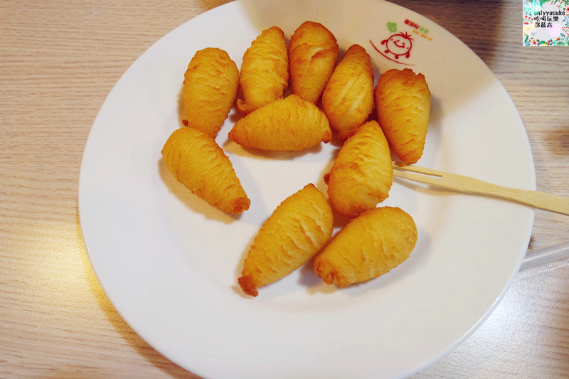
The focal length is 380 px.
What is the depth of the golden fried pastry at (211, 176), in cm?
22.4
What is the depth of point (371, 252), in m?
0.183
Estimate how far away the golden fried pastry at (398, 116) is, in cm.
22.8
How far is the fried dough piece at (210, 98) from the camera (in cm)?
24.5
